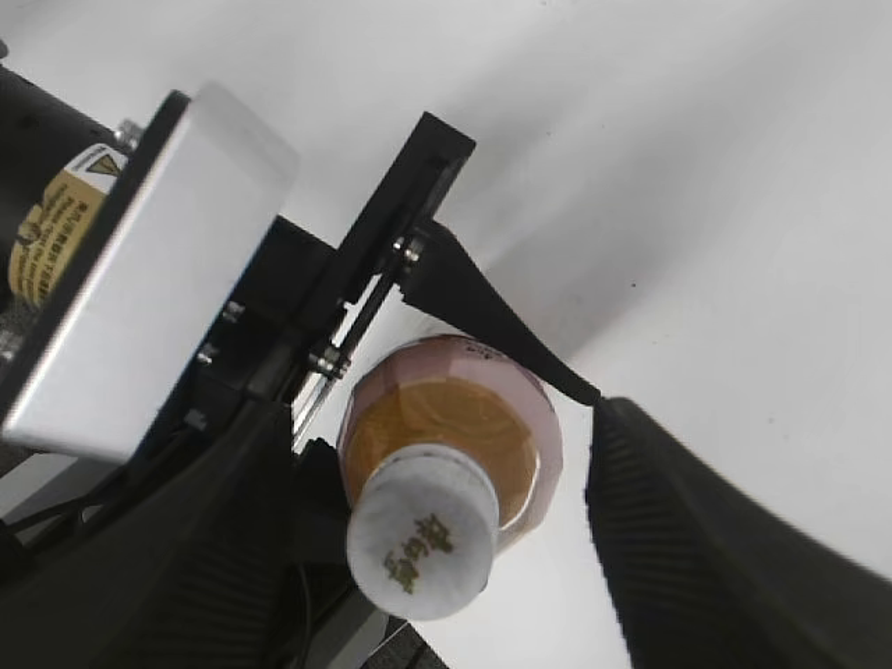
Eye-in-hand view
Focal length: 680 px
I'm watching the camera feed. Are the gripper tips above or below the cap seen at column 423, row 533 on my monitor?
above
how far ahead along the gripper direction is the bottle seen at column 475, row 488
1.0 cm
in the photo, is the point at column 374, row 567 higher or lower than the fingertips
lower
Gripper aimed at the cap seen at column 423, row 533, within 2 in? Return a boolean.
true
